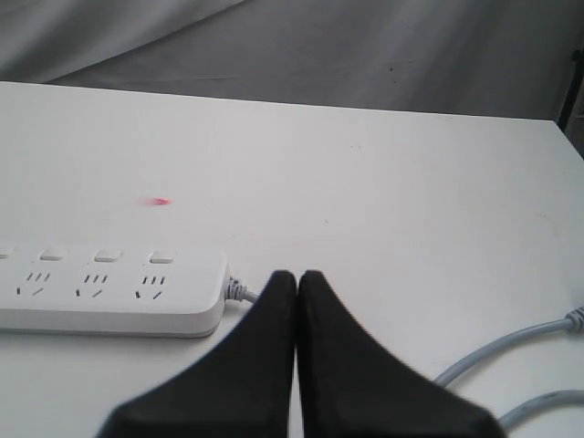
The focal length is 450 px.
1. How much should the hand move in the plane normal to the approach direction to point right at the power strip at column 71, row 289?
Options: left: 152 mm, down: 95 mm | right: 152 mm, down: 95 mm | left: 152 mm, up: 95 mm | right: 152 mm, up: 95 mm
left: 152 mm, down: 95 mm
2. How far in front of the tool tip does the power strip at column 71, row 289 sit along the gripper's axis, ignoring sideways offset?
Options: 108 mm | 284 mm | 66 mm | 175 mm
175 mm
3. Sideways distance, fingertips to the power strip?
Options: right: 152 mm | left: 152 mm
left: 152 mm
